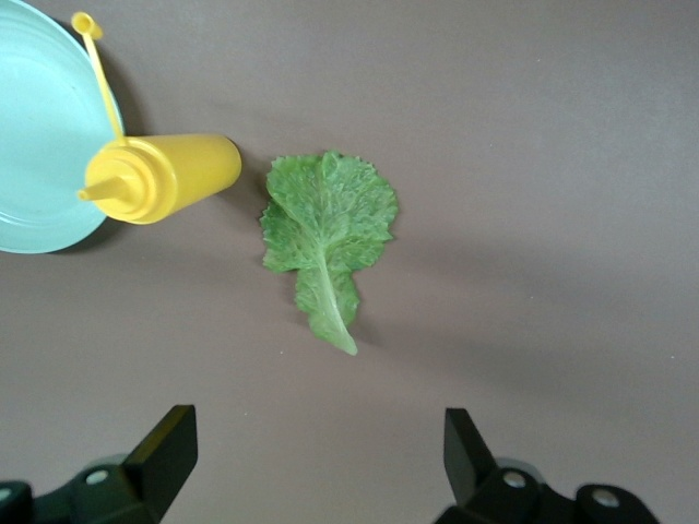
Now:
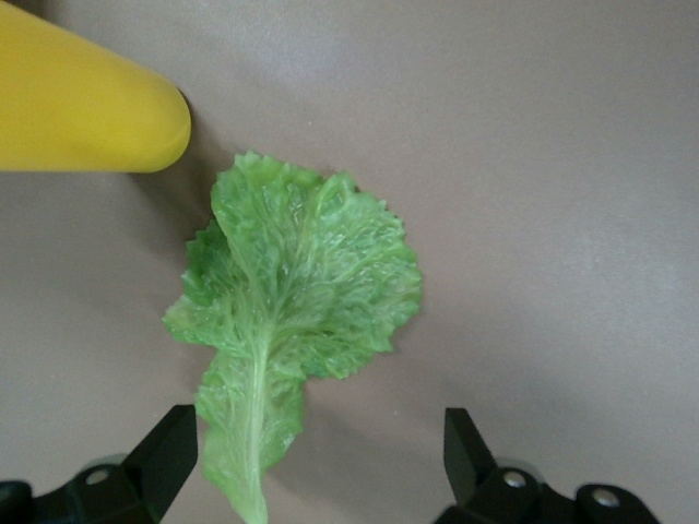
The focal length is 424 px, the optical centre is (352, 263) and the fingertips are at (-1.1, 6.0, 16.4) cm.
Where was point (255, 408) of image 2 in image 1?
[330, 292]
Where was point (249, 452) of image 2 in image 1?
[335, 315]
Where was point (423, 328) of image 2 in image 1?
[406, 220]
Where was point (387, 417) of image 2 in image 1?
[405, 279]
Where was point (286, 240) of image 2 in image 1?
[313, 197]
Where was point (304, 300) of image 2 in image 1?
[334, 226]
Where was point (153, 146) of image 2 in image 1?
[224, 175]
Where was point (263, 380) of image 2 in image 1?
[328, 277]
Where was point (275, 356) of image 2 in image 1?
[330, 263]
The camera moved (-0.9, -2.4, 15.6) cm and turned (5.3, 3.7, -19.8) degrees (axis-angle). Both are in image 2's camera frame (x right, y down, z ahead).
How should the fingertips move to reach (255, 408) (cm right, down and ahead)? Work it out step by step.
In image 1: (330, 292)
Lens distortion: small
Corrected for the turn = (330, 292) rotated by (-5.3, -3.7, 19.8) degrees = (287, 317)
Disparity in y = 317 - 408 = -91 px
Pixels from centre = 317 - 263 = 54 px
Depth = (focal length * move down - pixels from centre * move ahead) / disparity = (424 * (-2.4) - 54 * 15.6) / (-91) = (-1017.6 - 842.4) / (-91) = -1860 / (-91) = 20.4 cm
Right of the camera = (x - centre x) * depth / focal length = (255 - 352) * 20.4 / 424 = -4.7 cm
Down from the camera = (y - centre y) * depth / focal length = (408 - 263) * 20.4 / 424 = 7.0 cm
Offset = (right, down, depth) - fingertips = (-4.7, 7.0, 20.4) - (-1.1, 6.0, 16.4) = (-3.6, 1.0, 4.0) cm
Between the fingers? no
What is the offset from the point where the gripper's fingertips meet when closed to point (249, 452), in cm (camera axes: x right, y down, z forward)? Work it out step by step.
In image 1: (335, 315)
Lens distortion: small
Corrected for the turn = (335, 315) rotated by (-5.3, -3.7, 19.8) degrees = (284, 341)
Disparity in y = 341 - 452 = -111 px
Pixels from centre = 341 - 263 = 78 px
Depth = (focal length * move down - pixels from centre * move ahead) / disparity = (424 * (-2.4) - 78 * 15.6) / (-111) = (-1017.6 - 1216.8) / (-111) = -2234.4 / (-111) = 20.1 cm
Right of the camera = (x - centre x) * depth / focal length = (249 - 352) * 20.1 / 424 = -4.9 cm
Down from the camera = (y - centre y) * depth / focal length = (452 - 263) * 20.1 / 424 = 9.0 cm
Offset = (right, down, depth) - fingertips = (-4.9, 9.0, 20.1) - (-1.1, 6.0, 16.4) = (-3.8, 3.0, 3.7) cm
Between the fingers? no
